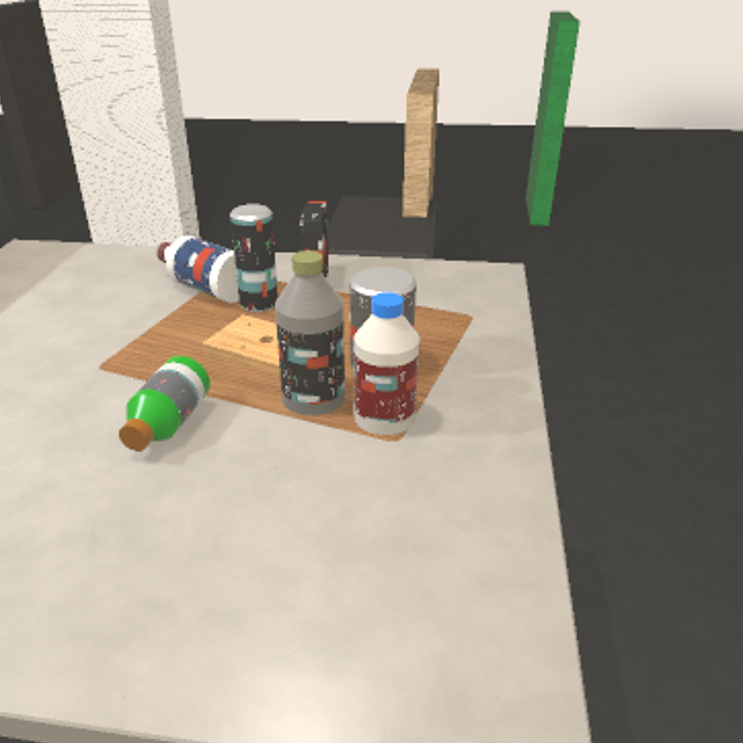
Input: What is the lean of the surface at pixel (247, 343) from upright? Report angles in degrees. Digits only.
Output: 88
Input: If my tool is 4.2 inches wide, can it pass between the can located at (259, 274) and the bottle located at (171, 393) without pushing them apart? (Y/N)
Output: Y.
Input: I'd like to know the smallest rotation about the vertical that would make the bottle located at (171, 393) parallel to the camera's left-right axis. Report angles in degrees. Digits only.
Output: 76
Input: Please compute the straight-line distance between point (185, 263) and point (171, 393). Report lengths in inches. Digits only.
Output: 12.8
